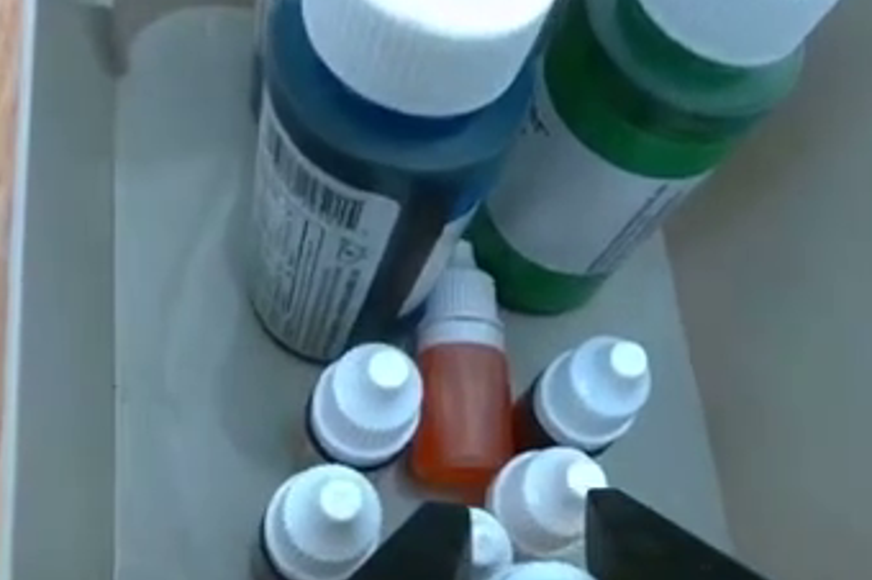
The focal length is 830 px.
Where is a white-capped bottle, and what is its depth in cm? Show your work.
Pixel: (583, 401)
Opposite edges: (526, 391), (646, 399)
Size in pixels = √((646 - 526)² + (399 - 391)²) = 120 px
True size ≈ 2.2 cm
Distance from the camera = focal length · true size / size in pixels = 830 · 2.2 / 120 = 15.2 cm
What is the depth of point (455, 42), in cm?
9.0
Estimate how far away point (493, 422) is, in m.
0.152
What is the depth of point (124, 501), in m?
0.152
